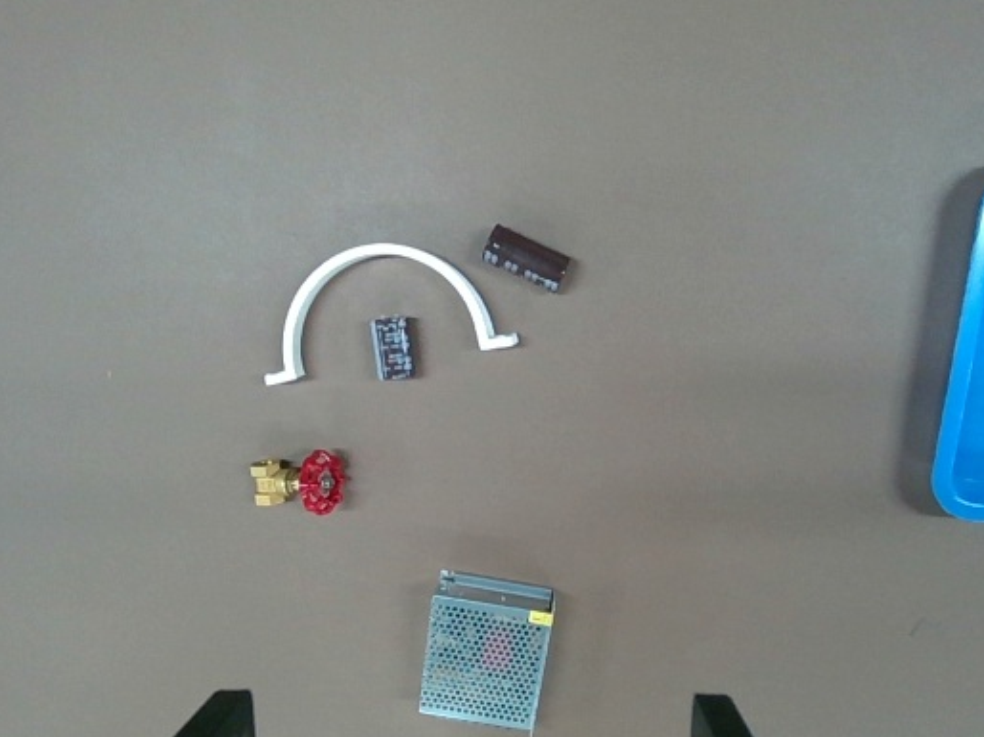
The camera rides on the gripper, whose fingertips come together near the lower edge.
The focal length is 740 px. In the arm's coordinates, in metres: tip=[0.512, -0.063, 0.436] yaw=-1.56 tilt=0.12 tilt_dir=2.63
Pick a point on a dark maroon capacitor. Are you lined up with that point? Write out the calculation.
Dark maroon capacitor: at (510, 253)
Going straight down, the gripper lands at: (538, 427)
Gap right in the picture ≈ -0.019 m
Gap up in the picture ≈ 0.133 m
Picture right, in the arm's axes = (cos(yaw), sin(yaw)) = (cos(-1.56), sin(-1.56)) = (0.011, -1.000)
Picture up, in the arm's axes = (-sin(yaw), cos(yaw)) = (1.000, 0.011)
Move = gap right × picture right + gap up × picture up = -0.019 × (0.011, -1.000) + 0.133 × (1.000, 0.011) = (0.133, 0.020) m
Target = tip + move = (0.512, -0.063) + (0.133, 0.020) = (0.645, -0.043) m
Distance to move = √(0.133² + 0.020²) = 0.134 m
Lined up (within 0.02 m)? 0.134 ≥ 0.02, so no
